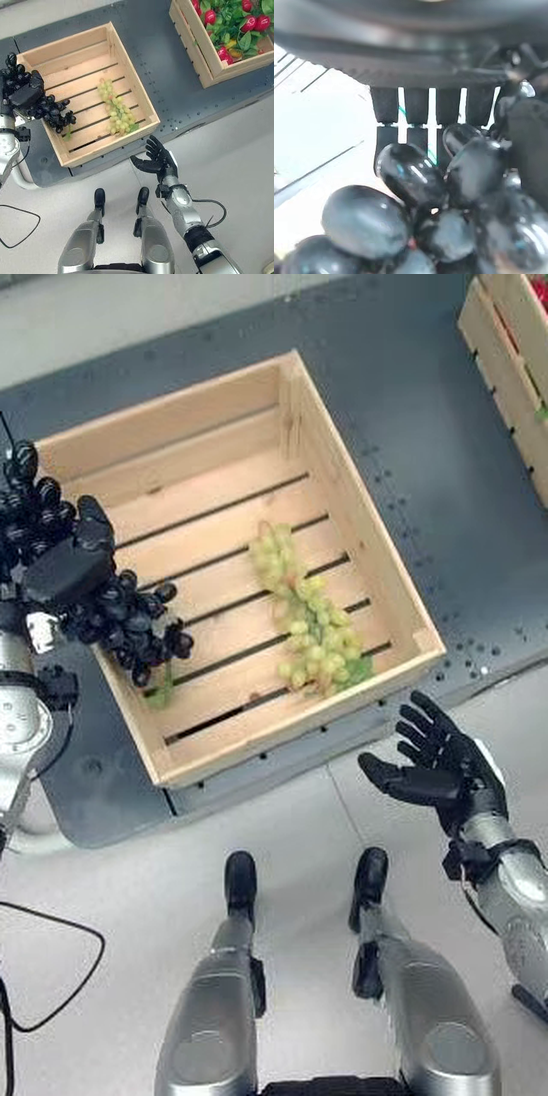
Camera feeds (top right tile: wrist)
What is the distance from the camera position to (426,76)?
66 millimetres

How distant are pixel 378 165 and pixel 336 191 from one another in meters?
0.017

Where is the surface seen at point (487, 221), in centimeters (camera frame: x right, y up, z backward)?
(2.2, -2.5, -5.7)

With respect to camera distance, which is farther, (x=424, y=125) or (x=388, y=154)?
(x=424, y=125)

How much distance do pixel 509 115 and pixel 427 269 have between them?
55mm

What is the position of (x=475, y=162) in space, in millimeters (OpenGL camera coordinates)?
(21, -8, -66)

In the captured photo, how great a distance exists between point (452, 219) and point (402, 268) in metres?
0.020

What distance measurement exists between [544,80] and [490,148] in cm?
2.5

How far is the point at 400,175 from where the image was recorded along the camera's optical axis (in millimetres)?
68

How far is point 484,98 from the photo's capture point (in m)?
0.105

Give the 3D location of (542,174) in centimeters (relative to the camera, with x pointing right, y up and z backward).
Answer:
(3.9, -1.1, -5.8)

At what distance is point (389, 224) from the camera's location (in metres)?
0.060

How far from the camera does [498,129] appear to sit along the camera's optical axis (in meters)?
0.077

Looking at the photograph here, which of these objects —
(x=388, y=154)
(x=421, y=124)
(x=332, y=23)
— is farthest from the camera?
(x=421, y=124)

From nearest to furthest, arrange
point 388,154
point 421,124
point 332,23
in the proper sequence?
point 332,23 < point 388,154 < point 421,124

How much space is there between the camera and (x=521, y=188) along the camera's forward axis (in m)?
0.062

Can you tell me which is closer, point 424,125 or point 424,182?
point 424,182

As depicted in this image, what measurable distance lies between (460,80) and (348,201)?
5.3cm

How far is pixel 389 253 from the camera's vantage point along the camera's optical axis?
0.059 meters

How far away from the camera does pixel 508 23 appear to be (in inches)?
1.89

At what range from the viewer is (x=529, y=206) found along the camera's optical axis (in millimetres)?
56
